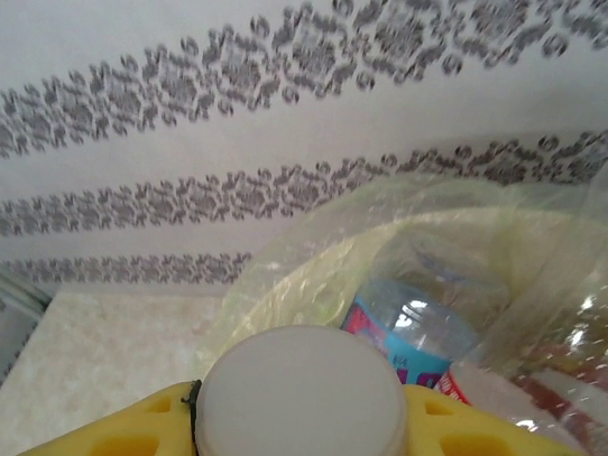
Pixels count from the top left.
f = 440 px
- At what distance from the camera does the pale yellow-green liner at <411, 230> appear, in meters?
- 0.239 m
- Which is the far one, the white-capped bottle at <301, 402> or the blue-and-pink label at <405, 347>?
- The blue-and-pink label
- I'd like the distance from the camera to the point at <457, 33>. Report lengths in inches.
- 11.0 in
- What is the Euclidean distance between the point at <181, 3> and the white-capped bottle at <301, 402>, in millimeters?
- 306 mm
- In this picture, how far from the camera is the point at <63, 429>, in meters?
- 0.608 m
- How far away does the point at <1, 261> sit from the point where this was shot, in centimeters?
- 74.7 cm
